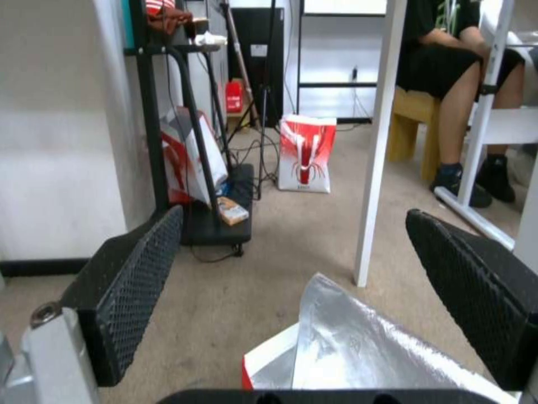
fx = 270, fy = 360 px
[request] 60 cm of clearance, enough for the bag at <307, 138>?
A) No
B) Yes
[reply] B) Yes
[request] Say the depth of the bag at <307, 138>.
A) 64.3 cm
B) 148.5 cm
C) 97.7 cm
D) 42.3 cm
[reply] B) 148.5 cm
